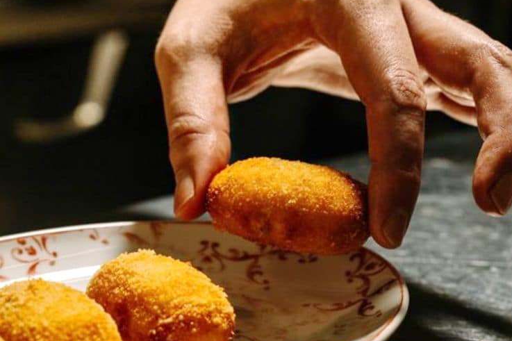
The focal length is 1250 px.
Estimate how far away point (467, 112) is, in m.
0.524
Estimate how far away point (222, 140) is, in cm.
43.9
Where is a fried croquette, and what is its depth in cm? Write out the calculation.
Location: (290, 205)
Edges: (208, 190), (367, 221)
Size in the image = sqrt((367 - 208)**2 + (221 - 190)**2) = 162 px
Actual size ~ 5.4 cm
Depth = focal length * actual size / size in the image = 1250 * 5.4 / 162 = 41.7 cm
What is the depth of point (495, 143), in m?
0.416
